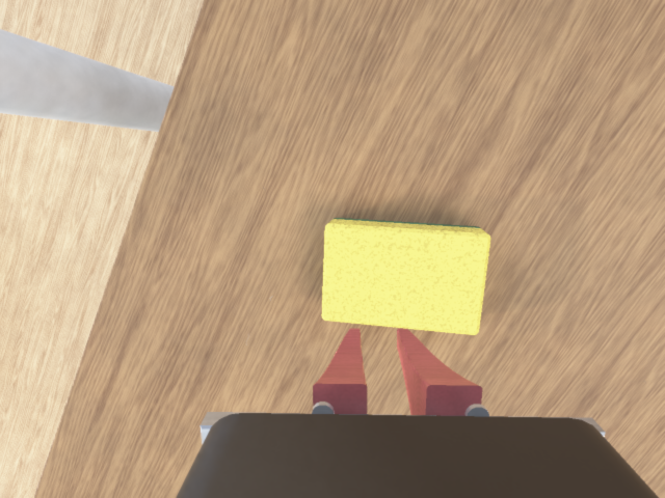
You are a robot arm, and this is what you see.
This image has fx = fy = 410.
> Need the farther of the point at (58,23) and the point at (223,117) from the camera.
The point at (58,23)
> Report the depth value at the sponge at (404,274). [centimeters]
24.8 centimeters
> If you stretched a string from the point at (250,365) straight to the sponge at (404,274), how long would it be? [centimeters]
14.5 centimeters
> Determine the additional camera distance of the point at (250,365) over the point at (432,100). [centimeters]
6.0 centimeters
